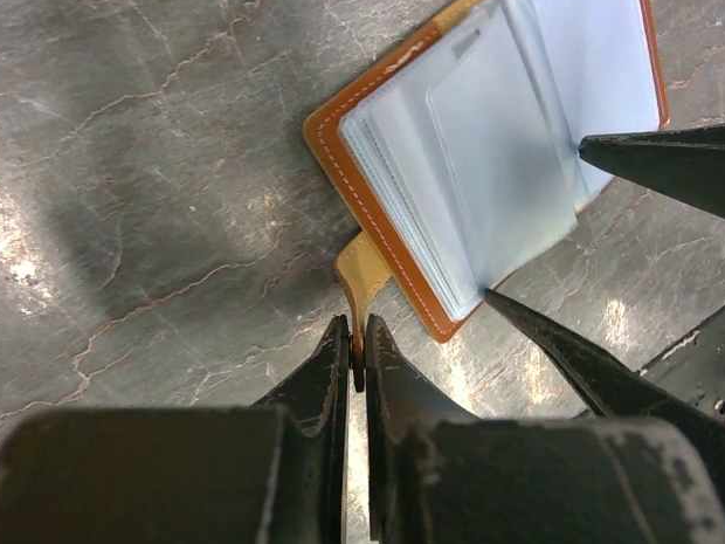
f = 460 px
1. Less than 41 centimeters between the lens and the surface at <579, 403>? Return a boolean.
True
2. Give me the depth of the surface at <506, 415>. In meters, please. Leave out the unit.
0.228
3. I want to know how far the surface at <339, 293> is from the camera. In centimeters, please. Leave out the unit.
15.9
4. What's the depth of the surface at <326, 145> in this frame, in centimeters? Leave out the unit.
13.9
